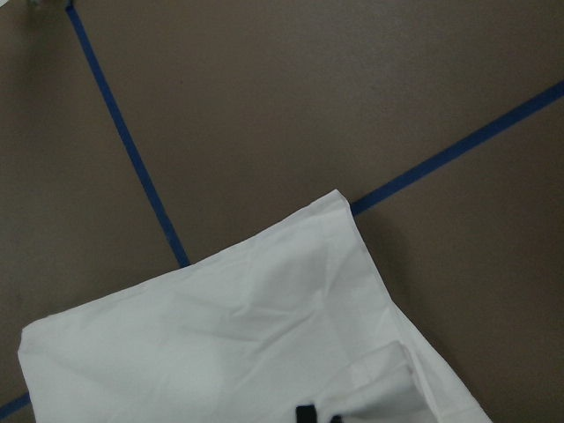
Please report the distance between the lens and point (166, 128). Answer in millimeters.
The depth is 378 millimeters.
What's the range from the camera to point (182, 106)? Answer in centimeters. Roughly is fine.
About 38 centimeters.
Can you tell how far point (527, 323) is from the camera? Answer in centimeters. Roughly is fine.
It's about 27 centimeters away.
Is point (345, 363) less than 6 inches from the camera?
No
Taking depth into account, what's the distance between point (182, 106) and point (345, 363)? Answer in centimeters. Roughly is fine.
Estimated: 26 centimeters.
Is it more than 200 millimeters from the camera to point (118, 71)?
Yes
